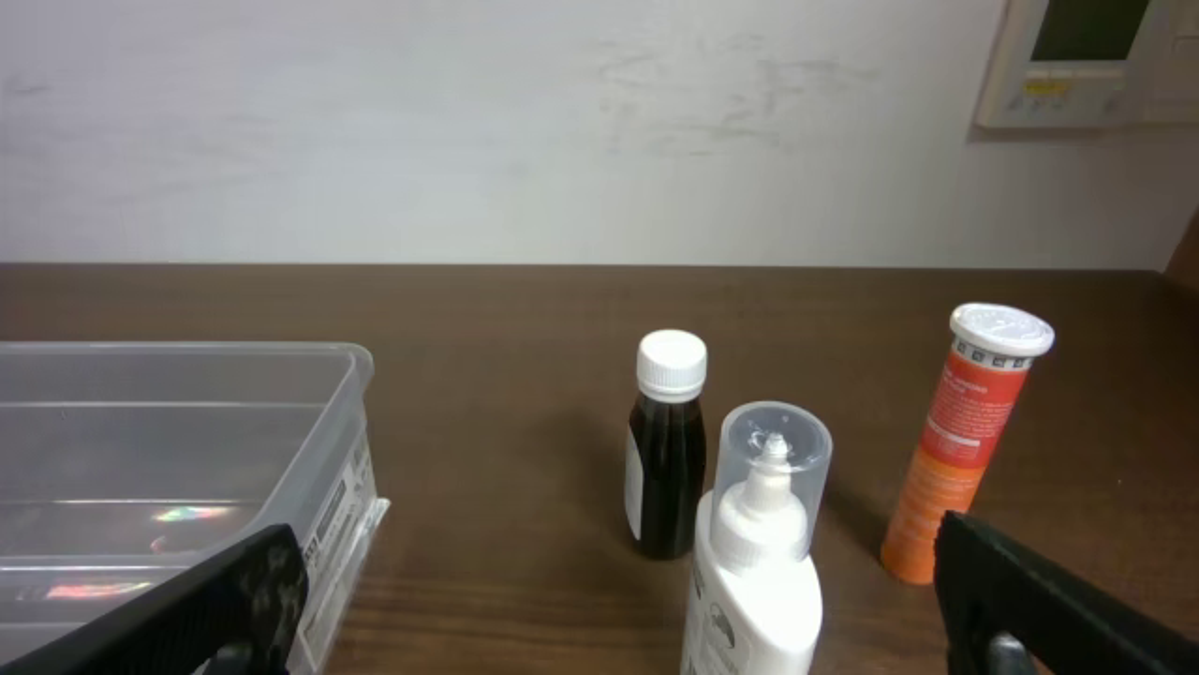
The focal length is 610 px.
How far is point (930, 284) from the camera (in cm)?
58.9
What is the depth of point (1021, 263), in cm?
61.6
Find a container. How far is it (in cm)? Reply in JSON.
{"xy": [1001, 336], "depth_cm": 22.6}
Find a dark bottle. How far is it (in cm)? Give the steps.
Pixel: (664, 447)
Edges: (626, 442), (705, 445)
Size in pixels = √((705 - 626)² + (445 - 442)²) = 79 px
Real size ≈ 3.6 cm
Distance = focal length × real size / size in pixels = 610 × 3.6 / 79 = 27.8 cm
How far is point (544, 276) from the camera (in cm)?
60.3
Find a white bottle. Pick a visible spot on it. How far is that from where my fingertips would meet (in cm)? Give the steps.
Where the fingertips would meet: pixel (592, 558), depth ≈ 9.5 cm
White bottle: pixel (755, 610), depth ≈ 17.0 cm
Ahead = object depth - fingertip depth = 17.0 - 9.5 = 7.5 cm
Right of the fingertips ≈ 4.6 cm
Down from the fingertips ≈ 4.2 cm
Total distance = √(ahead² + right² + down²) = √(7.5² + 4.6² + 4.2²) = 9.7 cm
